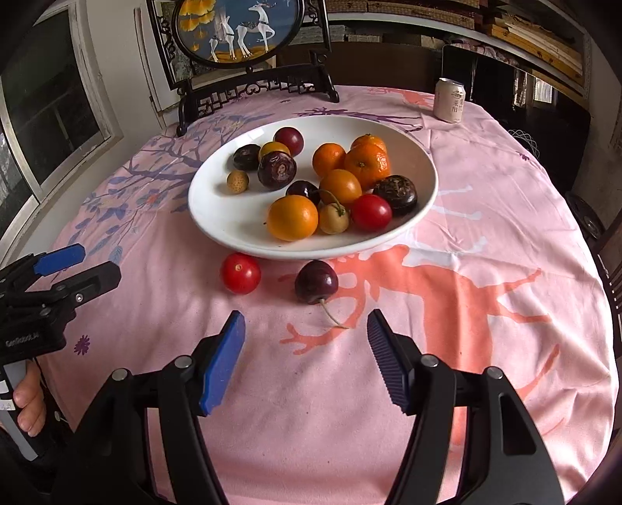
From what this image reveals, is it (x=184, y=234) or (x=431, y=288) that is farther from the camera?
(x=184, y=234)

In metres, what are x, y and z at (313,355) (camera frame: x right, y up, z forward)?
(0.003, -0.065, 0.143)

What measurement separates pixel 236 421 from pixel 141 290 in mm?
150

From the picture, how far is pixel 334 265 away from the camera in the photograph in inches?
7.25

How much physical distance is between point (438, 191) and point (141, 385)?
287mm

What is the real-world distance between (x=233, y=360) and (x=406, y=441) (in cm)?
10.9

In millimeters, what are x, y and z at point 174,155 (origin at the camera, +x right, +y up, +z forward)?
(-257, 190, 382)

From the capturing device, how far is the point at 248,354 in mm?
146

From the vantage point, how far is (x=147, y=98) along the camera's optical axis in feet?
3.157

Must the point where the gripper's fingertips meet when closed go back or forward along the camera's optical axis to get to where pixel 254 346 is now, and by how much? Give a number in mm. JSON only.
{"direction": "forward", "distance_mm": 20}

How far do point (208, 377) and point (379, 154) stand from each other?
0.706 feet

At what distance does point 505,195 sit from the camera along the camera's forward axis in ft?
0.697

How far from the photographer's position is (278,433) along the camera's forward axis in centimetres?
11.1

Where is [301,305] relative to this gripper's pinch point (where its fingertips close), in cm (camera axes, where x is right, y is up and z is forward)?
(-0.6, 0.0, 3.7)

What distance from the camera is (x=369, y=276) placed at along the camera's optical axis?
0.574 ft

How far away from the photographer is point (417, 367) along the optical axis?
71mm

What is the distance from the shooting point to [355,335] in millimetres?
148

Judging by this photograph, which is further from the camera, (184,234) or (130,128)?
(130,128)

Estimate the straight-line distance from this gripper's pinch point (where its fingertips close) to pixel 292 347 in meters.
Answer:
0.033

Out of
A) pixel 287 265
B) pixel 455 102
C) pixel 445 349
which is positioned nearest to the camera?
pixel 445 349

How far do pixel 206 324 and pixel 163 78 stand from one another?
1595 mm

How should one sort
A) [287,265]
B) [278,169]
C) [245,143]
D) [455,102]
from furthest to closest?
[455,102]
[245,143]
[278,169]
[287,265]

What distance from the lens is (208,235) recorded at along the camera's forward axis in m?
0.172

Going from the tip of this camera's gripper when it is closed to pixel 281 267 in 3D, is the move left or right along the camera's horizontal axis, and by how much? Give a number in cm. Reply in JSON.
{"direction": "left", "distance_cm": 2.2}

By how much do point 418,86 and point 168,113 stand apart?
1.457 metres

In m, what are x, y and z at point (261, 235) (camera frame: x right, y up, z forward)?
(-0.040, 0.015, 0.201)

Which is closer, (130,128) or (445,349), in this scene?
(445,349)
